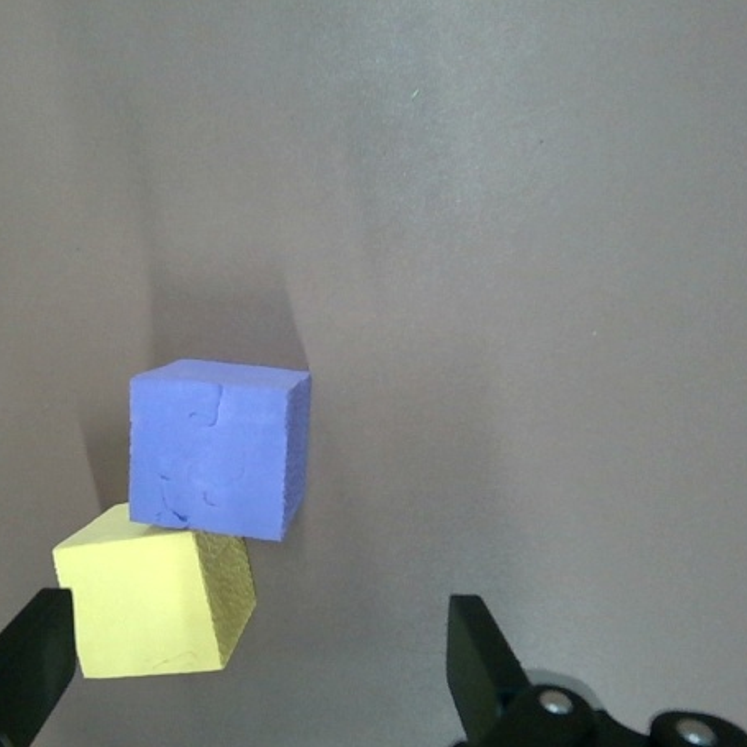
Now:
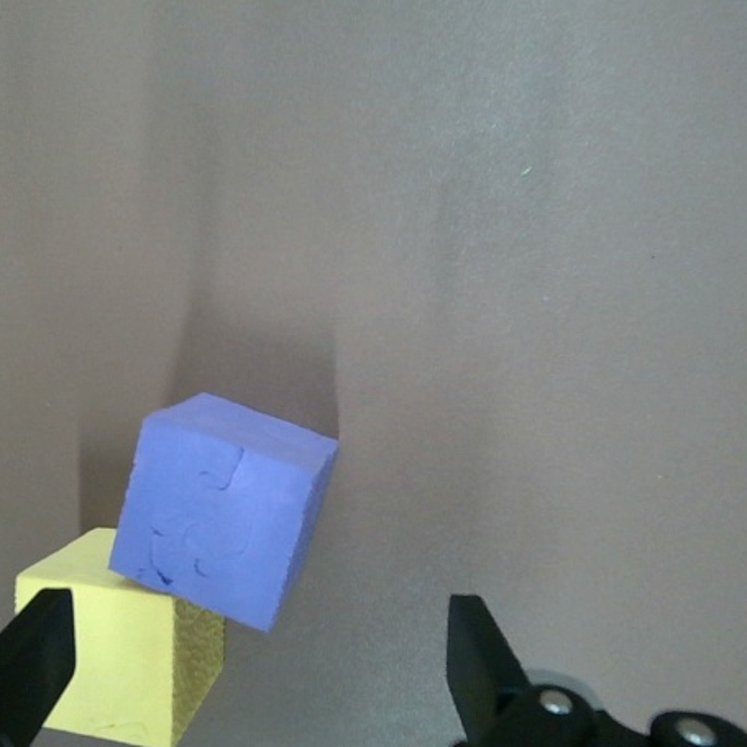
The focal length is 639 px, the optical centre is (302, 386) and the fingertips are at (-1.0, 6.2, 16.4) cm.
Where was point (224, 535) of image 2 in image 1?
[223, 465]
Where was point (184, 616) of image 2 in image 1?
[207, 550]
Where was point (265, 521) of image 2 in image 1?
[254, 443]
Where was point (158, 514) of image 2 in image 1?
[162, 461]
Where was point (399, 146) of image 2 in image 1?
[301, 99]
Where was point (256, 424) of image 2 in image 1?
[233, 371]
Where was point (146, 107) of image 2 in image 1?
[71, 118]
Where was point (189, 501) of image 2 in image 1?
[186, 443]
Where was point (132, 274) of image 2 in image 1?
[93, 269]
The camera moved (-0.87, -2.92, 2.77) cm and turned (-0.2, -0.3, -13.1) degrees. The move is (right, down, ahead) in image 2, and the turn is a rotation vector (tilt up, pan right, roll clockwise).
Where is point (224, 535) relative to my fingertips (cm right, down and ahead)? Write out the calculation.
Match in image 1: (223, 465)
Lens distortion: small
Corrected for the turn = (223, 465) rotated by (0.2, 0.3, 13.1) degrees = (211, 443)
Shift in y = 443 − 535 = -92 px
Pixels from centre = 443 − 386 = 57 px
Depth = (focal length × move down − pixels from centre × move ahead) / shift = (639 × (-2.92) − 57 × 2.77) / (-92) = (-1865.88 − 157.89) / (-92) = -2023.77 / (-92) = 22.0 cm
Right of the camera = (x − centre x) × depth / focal length = (224 − 302) × 22.0 / 639 = -2.7 cm
Down from the camera = (y − centre y) × depth / focal length = (535 − 386) × 22.0 / 639 = 5.1 cm
Offset = (right, down, depth) − fingertips = (-2.7, 5.1, 22.0) − (-1.0, 6.2, 16.4) = (-1.7, -1.1, 5.6) cm
Is that point where the fingertips would close? no
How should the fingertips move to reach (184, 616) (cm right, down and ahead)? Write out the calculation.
Match in image 1: (207, 550)
Lens distortion: small
Corrected for the turn = (207, 550) rotated by (0.2, 0.3, 13.1) degrees = (176, 522)
Shift in y = 522 − 616 = -94 px
Pixels from centre = 522 − 386 = 136 px
Depth = (focal length × move down − pixels from centre × move ahead) / shift = (639 × (-2.92) − 136 × 2.77) / (-94) = (-1865.88 − 376.72) / (-94) = -2242.6 / (-94) = 23.9 cm
Right of the camera = (x − centre x) × depth / focal length = (184 − 302) × 23.9 / 639 = -4.4 cm
Down from the camera = (y − centre y) × depth / focal length = (616 − 386) × 23.9 / 639 = 8.6 cm
Offset = (right, down, depth) − fingertips = (-4.4, 8.6, 23.9) − (-1.0, 6.2, 16.4) = (-3.4, 2.4, 7.5) cm
Is that point where the fingertips would close? no
